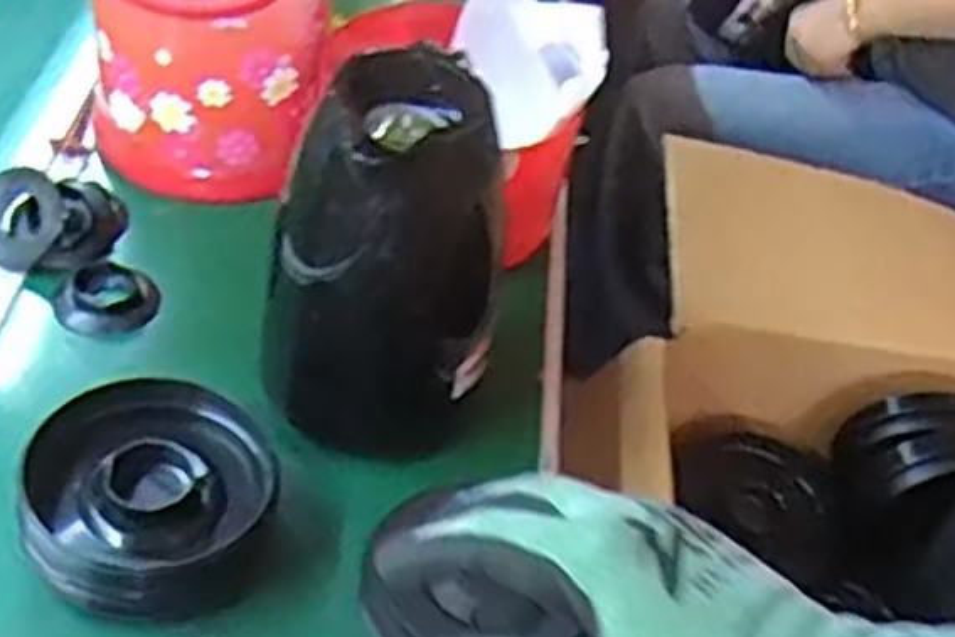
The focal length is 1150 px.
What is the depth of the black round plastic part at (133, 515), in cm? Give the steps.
Endpoints: (18, 502), (277, 502)
Actual span ≈ 13.1 cm
Apparent span = 277 - 18 = 259 px
Distance = focal length · actual span / apparent span = 1150 · 13.1 / 259 = 58.2 cm
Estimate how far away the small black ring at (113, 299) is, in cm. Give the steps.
Endpoints: (51, 301), (160, 301)
Actual span ≈ 6.6 cm
Apparent span = 160 - 51 = 109 px
Distance = focal length · actual span / apparent span = 1150 · 6.6 / 109 = 69.6 cm
